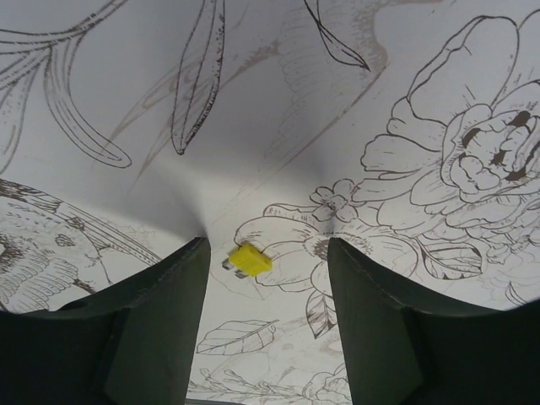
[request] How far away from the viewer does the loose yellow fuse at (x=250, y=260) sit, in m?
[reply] Looks like 0.158 m.
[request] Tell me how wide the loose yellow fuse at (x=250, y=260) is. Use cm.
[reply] Best guess: 2.0 cm.
